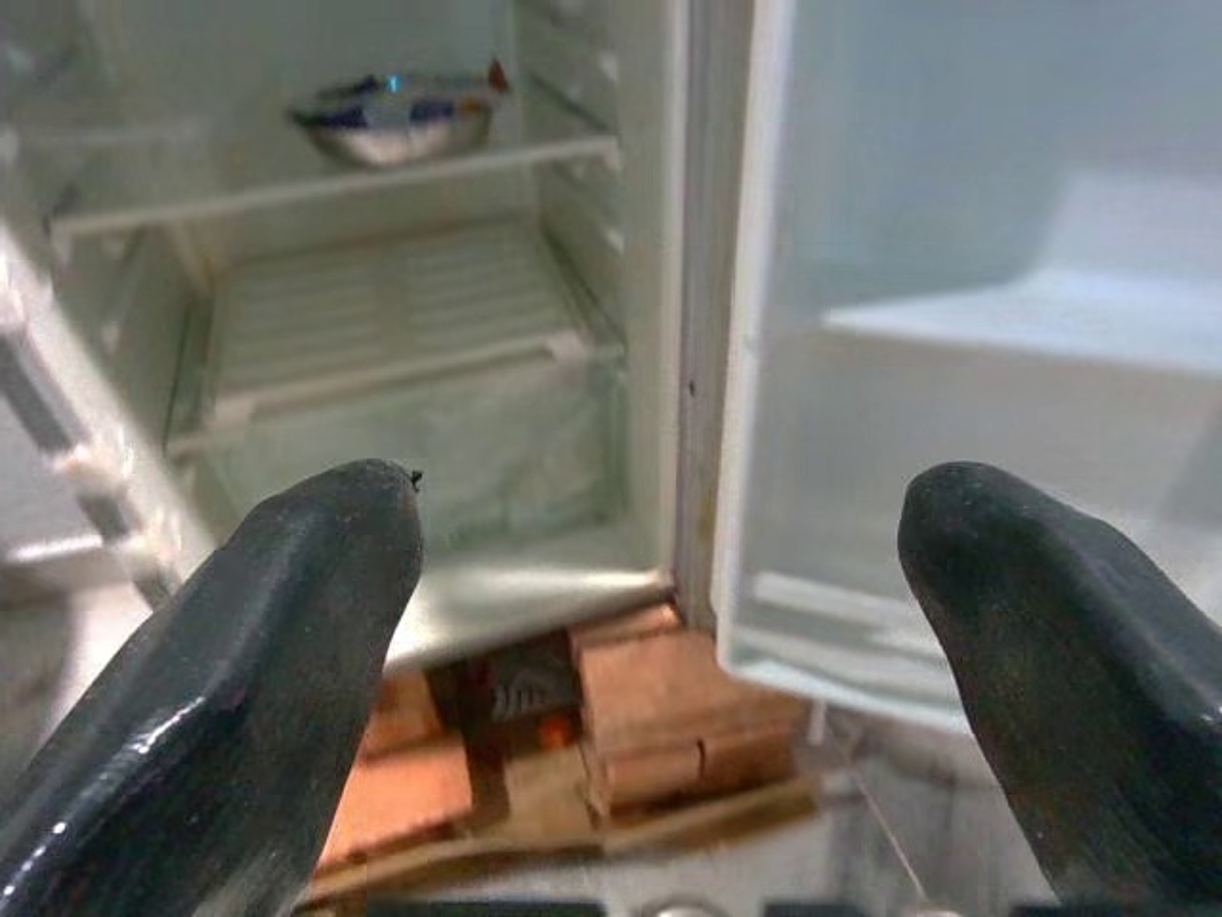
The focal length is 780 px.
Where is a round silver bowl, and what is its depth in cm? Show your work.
Pixel: (392, 115)
Opposite edges: (302, 131), (496, 107)
Span in the image = sqrt((496 - 302)**2 + (131 - 107)**2) = 195 px
Physical span ~ 13.3 cm
Distance from the camera = focal length * physical span / span in the image = 780 * 13.3 / 195 = 53.2 cm
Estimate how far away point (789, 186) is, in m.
0.39
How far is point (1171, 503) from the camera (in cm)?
49.9
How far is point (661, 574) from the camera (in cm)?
78.8
